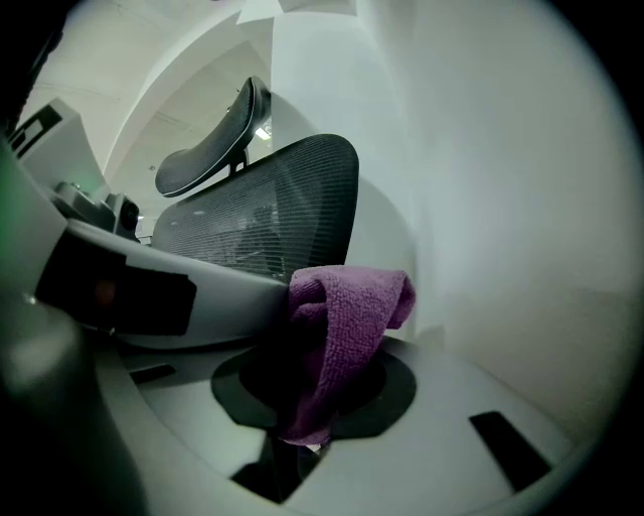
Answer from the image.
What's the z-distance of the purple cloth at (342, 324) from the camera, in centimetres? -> 6.4 centimetres from the camera.
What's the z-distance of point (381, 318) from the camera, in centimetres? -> 6.9 centimetres from the camera.
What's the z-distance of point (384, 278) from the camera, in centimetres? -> 8.0 centimetres from the camera.
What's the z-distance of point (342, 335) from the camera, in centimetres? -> 6.3 centimetres from the camera.
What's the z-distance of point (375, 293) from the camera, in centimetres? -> 7.3 centimetres from the camera.
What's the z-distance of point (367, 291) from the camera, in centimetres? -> 7.2 centimetres from the camera.
